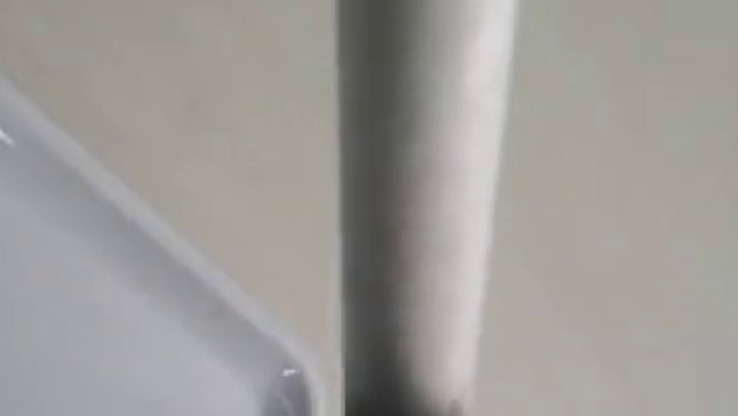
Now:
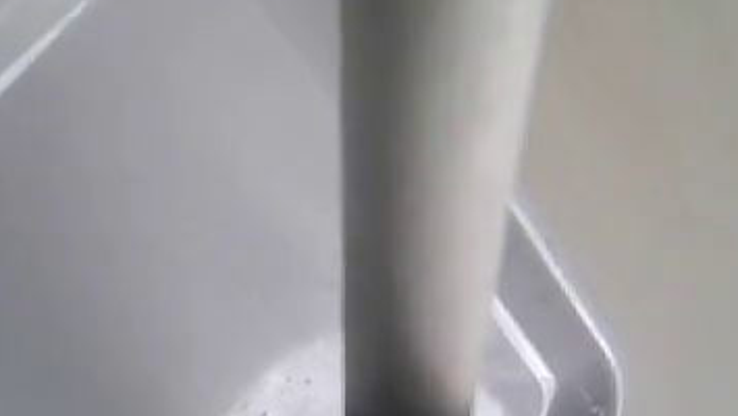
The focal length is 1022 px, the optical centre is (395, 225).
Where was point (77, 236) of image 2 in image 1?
out of view
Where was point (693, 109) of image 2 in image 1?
[322, 172]
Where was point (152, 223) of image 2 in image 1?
out of view
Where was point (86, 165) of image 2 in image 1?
out of view
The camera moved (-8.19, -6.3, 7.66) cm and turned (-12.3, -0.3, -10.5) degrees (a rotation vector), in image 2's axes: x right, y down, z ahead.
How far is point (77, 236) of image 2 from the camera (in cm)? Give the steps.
Same point in image 1: out of view, so can't triangulate
Depth by eye ~ 15.4 cm
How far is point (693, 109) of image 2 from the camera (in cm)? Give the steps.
Same point in image 1: (322, 172)
Lens distortion: small
Without the rotation = (322, 172) rotated by (12.3, 0.3, 10.5) degrees = (357, -65)
Disparity in x = 357 - 693 = -336 px
Pixels from centre = 357 - 395 = -38 px
Depth = (focal length * move right - pixels from centre * move ahead) / disparity = (1022 * (-8.19) - (-38) * 7.66) / (-336) = (-8370.18 - (-291.08)) / (-336) = -8079.1 / (-336) = 24.0 cm
